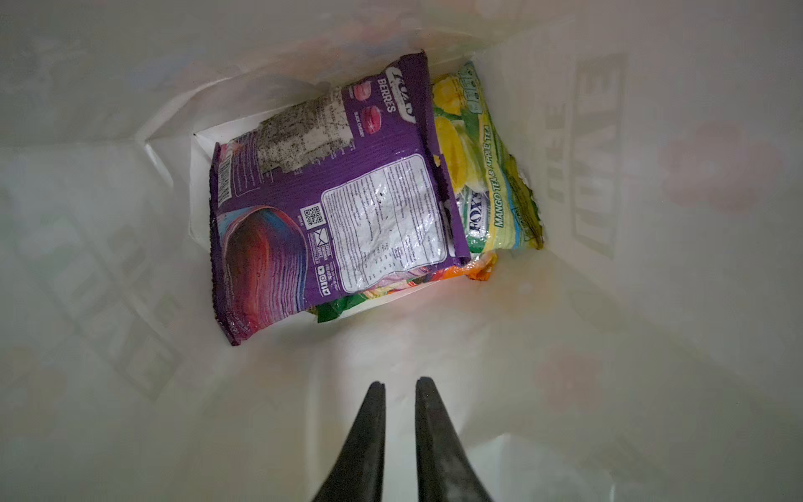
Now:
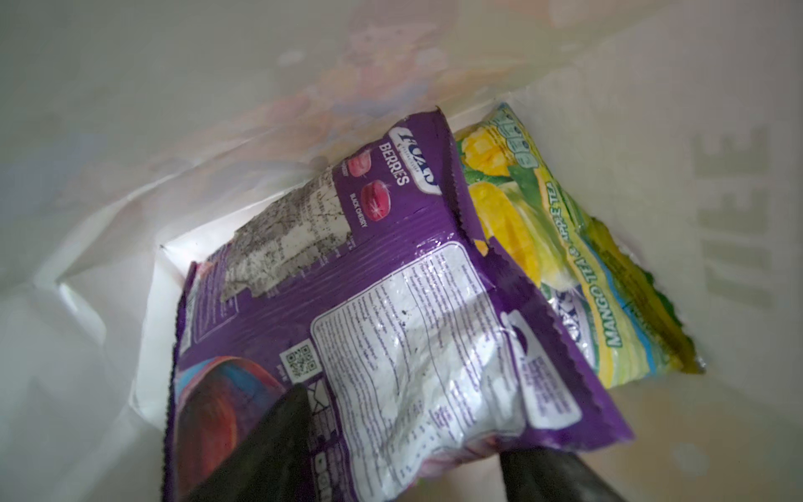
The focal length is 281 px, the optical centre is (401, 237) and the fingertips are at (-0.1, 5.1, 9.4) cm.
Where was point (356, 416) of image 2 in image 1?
[344, 249]
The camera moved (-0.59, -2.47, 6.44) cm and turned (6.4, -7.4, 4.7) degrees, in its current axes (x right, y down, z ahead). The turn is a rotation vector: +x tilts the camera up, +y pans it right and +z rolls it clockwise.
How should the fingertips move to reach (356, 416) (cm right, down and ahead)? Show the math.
Same point in image 1: (344, 249)
Lens distortion: small
With the camera's turn undone = (344, 249) rotated by (-6.4, 7.4, -4.7) degrees = (383, 283)
Shift in y = 283 - 416 = -133 px
Pixels from centre = 283 - 237 = 46 px
Depth = (focal length × move down - pixels from centre × move ahead) / shift = (281 × (-2.47) - 46 × 6.44) / (-133) = (-694.07 - 296.24) / (-133) = -990.31 / (-133) = 7.4 cm
Right of the camera ≈ -1.2 cm
Down from the camera ≈ 4.4 cm
Offset = (right, down, depth) - fingertips = (-1.2, 4.4, 7.4) - (-0.1, 5.1, 9.4) = (-1.1, -0.7, -2.0) cm
Is that point where the fingertips would close? maybe
